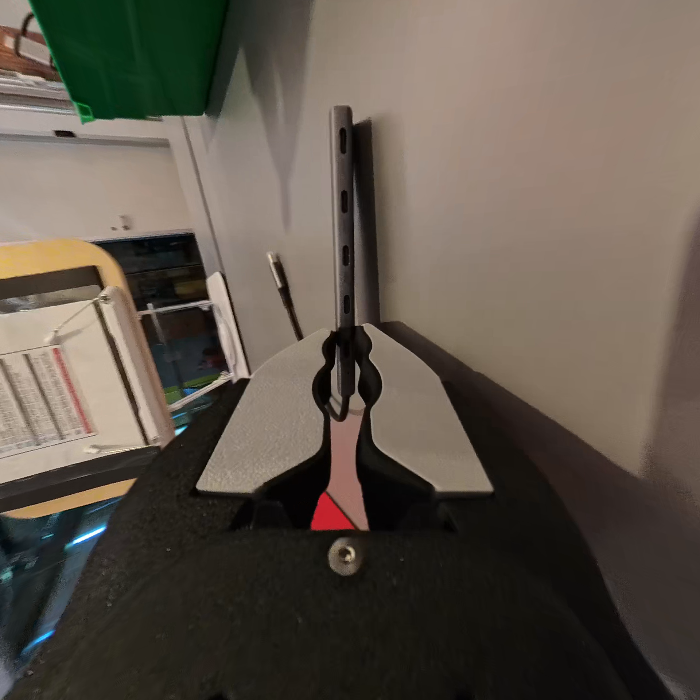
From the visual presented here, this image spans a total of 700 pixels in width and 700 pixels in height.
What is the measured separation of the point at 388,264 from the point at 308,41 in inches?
4.36

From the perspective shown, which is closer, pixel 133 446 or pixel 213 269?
pixel 133 446

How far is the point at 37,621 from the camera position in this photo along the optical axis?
122.26 inches

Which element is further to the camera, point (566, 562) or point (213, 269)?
point (213, 269)

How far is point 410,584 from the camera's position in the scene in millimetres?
46

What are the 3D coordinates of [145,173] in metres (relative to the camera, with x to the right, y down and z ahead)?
(-2.303, -1.987, 3.304)

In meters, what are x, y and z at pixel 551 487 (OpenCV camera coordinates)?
(0.044, 0.030, 0.064)

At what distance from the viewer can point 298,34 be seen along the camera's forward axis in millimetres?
140

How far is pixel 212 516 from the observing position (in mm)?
58

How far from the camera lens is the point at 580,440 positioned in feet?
0.280

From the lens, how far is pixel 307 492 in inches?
2.81

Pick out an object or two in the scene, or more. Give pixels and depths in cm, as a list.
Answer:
- grey table (530, 189): 7.8 cm
- green bin (128, 57): 20.4 cm
- silver plug (276, 271): 23.3 cm
- slim grey USB hub (342, 227): 12.6 cm

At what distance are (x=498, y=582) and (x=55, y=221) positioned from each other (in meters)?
4.378

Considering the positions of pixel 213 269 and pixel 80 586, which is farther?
pixel 213 269

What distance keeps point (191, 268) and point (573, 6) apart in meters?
4.698

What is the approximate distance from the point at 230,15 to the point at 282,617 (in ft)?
1.003

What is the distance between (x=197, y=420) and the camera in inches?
3.11

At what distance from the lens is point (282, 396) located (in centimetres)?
8.7
